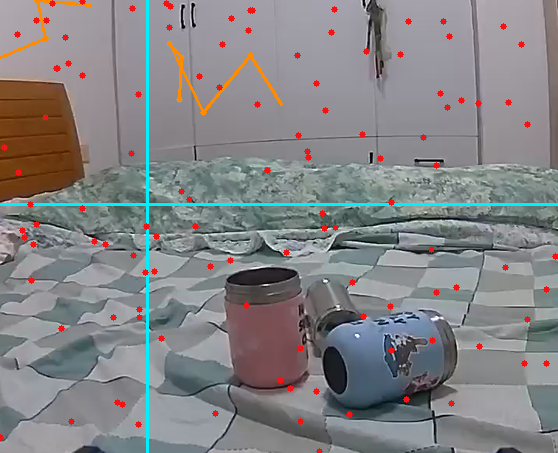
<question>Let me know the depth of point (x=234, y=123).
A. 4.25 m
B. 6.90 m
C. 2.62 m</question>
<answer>C.</answer>
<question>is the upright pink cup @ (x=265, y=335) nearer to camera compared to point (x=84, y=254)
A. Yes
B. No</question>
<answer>A.</answer>
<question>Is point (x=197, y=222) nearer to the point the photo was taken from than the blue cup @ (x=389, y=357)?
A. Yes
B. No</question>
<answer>B.</answer>
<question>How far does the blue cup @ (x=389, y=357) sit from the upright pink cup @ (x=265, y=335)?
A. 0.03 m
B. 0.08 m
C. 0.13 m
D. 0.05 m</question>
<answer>C.</answer>
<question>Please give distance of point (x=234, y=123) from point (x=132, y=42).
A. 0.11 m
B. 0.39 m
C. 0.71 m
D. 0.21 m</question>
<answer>C.</answer>
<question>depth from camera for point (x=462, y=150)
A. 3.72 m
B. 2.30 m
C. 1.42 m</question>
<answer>B.</answer>
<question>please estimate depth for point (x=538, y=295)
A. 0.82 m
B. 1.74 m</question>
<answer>A.</answer>
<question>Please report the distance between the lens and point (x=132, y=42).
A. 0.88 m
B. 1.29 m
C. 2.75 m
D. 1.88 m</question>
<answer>C.</answer>
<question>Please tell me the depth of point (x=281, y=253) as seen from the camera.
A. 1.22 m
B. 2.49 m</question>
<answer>A.</answer>
